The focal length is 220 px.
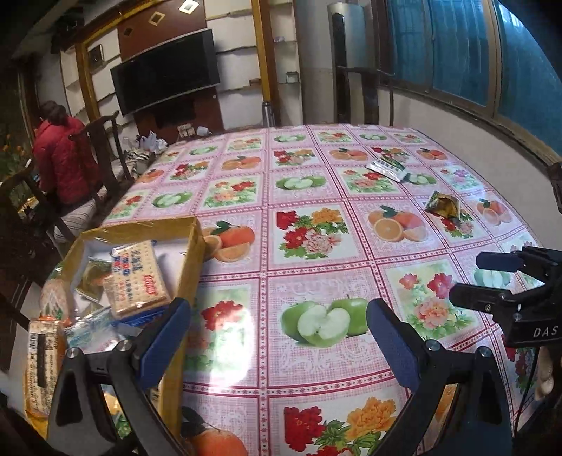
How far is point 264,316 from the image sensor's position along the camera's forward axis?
0.19m

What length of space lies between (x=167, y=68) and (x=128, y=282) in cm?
239.3

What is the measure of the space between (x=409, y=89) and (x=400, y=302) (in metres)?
1.89

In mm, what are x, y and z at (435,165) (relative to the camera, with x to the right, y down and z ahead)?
(365, -169, 386)

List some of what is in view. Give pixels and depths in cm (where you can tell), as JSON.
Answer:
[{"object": "red jacket", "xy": [63, 161]}, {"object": "yellow cardboard box", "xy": [190, 260], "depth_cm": 20.8}, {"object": "gold snack packet", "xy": [443, 205], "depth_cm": 25.9}, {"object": "cracker packet", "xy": [135, 277], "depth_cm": 18.0}, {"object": "green-and-white packet", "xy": [386, 167], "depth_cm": 36.0}]

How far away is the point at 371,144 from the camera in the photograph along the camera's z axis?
0.49 metres

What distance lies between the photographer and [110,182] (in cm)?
99.5

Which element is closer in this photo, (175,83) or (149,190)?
(149,190)

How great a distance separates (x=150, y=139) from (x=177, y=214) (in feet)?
7.04

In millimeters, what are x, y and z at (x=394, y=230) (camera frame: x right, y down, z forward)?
(153, -9, 255)

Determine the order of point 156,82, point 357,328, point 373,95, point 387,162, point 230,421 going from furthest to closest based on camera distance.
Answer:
point 156,82, point 373,95, point 387,162, point 357,328, point 230,421

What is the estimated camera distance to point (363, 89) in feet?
3.85

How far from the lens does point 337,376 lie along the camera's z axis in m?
0.14

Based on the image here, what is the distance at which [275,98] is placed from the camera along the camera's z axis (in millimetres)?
1886

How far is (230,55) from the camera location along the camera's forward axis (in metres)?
1.59

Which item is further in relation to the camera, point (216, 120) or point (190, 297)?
point (216, 120)

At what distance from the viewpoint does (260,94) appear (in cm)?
193.8

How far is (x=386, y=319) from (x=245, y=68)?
244.6cm
